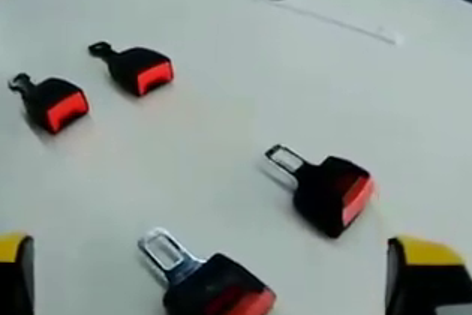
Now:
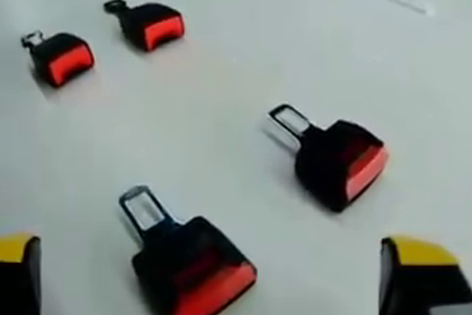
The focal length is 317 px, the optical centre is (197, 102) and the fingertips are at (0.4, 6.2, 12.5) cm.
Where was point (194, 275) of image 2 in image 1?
[222, 305]
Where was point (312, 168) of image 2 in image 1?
[309, 201]
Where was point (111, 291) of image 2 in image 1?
out of view
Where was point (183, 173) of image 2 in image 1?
[188, 216]
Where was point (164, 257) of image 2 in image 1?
[192, 292]
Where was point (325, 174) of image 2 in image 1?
[322, 205]
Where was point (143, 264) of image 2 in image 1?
[171, 301]
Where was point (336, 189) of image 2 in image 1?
[333, 218]
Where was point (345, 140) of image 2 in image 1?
[336, 173]
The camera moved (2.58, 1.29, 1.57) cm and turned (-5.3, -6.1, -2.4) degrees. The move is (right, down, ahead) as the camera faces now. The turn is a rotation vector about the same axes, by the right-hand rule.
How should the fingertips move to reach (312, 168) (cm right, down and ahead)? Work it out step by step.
Same point in image 1: (309, 201)
Lens distortion: too large to triangulate
Depth ~ 18.2 cm
Right of the camera ~ 7.0 cm
Down from the camera ~ 4.1 cm
From the fingertips = (right, down, depth) - fingertips = (7.0, 4.1, 18.2) - (0.4, 6.2, 12.5) = (6.6, -2.1, 5.7) cm
Between the fingers? no
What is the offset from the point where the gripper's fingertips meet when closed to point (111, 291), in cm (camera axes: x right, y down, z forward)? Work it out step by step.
Same point in image 1: out of view, so can't triangulate
Depth ~ 14.7 cm
Right of the camera ~ -4.7 cm
Down from the camera ~ 10.4 cm
From the fingertips = (right, down, depth) - fingertips = (-4.7, 10.4, 14.7) - (0.4, 6.2, 12.5) = (-5.1, 4.2, 2.2) cm
Between the fingers? no
